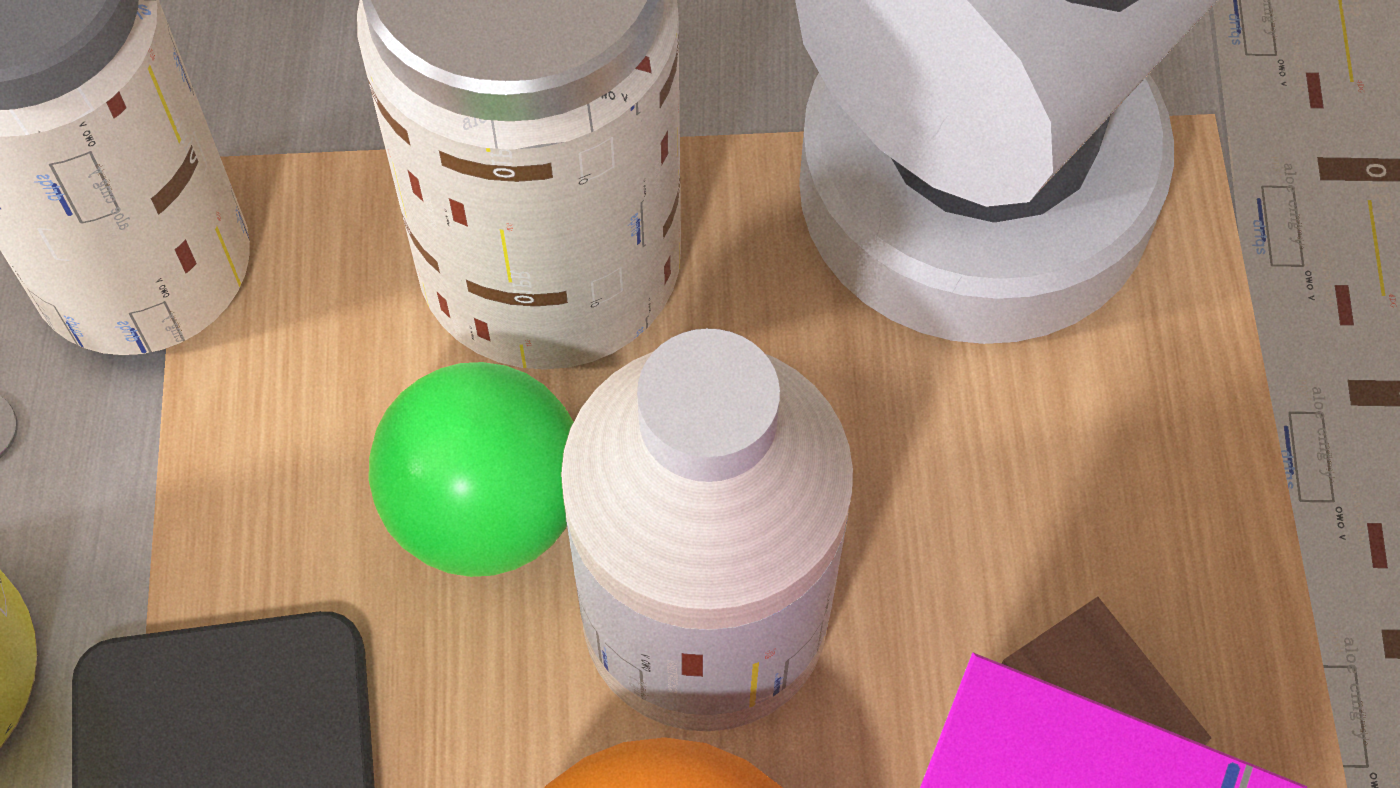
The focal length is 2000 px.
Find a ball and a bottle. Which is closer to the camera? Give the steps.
Ball: pixel (472, 469), depth ≈ 50.3 cm
Bottle: pixel (706, 529), depth ≈ 43.5 cm
Comparison: 43.5 < 50.3
Closer: bottle
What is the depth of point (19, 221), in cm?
50.7
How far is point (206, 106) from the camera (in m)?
0.618
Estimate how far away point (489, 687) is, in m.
0.534
